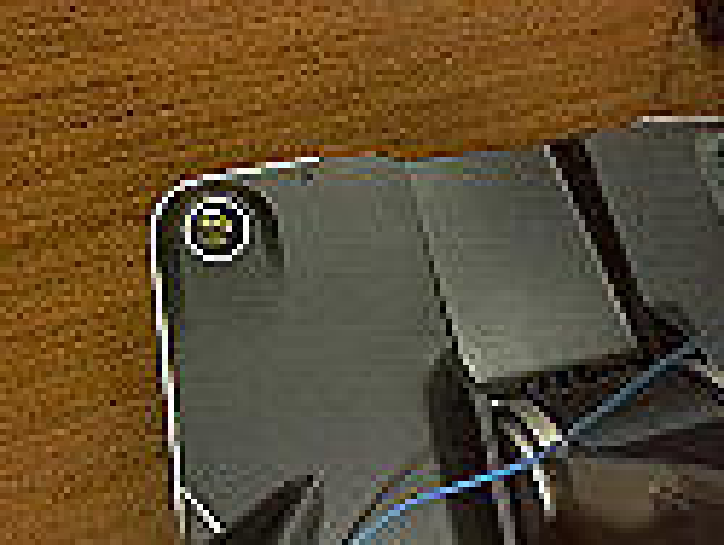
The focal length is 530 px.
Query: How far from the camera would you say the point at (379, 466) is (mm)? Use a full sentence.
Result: Measured from the camera, the point at (379, 466) is 411 millimeters away.
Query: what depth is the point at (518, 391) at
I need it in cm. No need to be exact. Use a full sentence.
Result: The point at (518, 391) lies at roughly 46 centimeters from the camera.
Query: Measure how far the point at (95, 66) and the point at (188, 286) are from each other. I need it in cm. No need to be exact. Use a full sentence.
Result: The real-world distance between the point at (95, 66) and the point at (188, 286) is approximately 49 centimeters.
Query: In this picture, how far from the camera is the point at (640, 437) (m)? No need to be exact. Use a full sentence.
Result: The point at (640, 437) lies at roughly 0.33 meters from the camera.
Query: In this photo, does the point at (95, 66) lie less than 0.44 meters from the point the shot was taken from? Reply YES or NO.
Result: NO.
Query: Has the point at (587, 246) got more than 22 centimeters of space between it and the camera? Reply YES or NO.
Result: YES.
